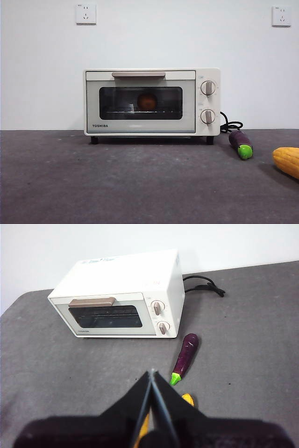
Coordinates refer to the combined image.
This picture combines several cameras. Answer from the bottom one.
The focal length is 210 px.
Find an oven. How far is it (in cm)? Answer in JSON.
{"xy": [121, 294], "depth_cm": 54.7}
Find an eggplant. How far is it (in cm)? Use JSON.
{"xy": [185, 357], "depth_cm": 56.5}
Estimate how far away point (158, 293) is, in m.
0.521
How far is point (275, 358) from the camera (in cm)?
54.3
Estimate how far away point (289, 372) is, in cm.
50.8
